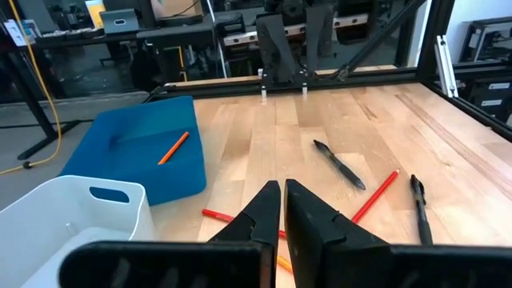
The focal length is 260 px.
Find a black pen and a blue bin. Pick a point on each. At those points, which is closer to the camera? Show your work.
Black pen: pixel (322, 147), depth ≈ 43.5 cm
Blue bin: pixel (134, 133), depth ≈ 54.5 cm
Compare the depths: 43.5 < 54.5
Answer: black pen
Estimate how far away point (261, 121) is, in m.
0.562
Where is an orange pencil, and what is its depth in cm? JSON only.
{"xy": [178, 143], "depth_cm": 48.8}
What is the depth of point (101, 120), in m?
0.493
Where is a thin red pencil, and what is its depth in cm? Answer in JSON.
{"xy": [366, 206], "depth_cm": 31.9}
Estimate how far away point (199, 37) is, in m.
0.982
